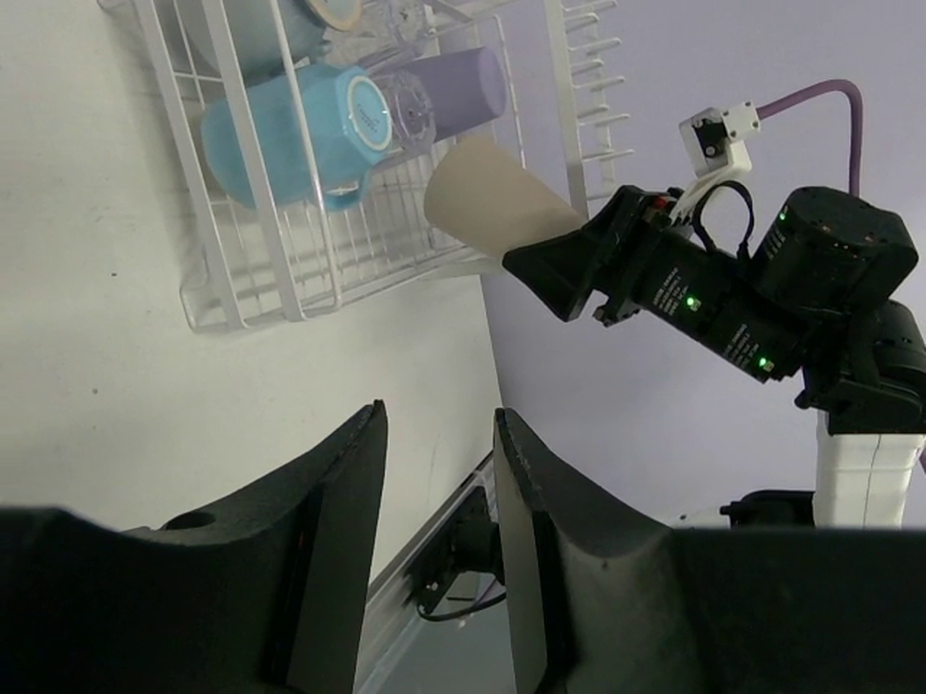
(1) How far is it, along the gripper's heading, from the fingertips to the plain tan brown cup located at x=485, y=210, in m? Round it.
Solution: ~0.29 metres
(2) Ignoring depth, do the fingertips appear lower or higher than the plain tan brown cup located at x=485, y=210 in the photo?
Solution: Lower
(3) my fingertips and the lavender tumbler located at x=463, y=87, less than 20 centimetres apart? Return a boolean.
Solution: False
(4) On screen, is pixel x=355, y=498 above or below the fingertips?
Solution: Below
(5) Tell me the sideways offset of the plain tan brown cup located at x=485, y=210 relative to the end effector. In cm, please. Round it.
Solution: 2 centimetres to the right
